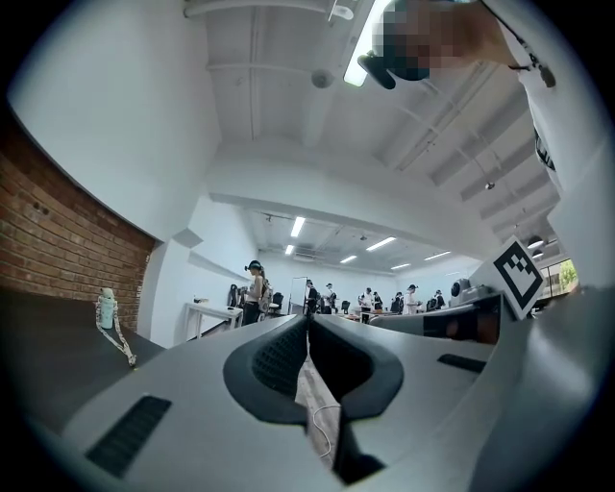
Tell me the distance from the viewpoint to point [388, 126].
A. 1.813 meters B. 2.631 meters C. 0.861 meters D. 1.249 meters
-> A
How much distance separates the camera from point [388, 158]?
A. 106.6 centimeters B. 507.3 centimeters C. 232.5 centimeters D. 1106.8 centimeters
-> C
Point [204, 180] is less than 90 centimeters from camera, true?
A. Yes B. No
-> B
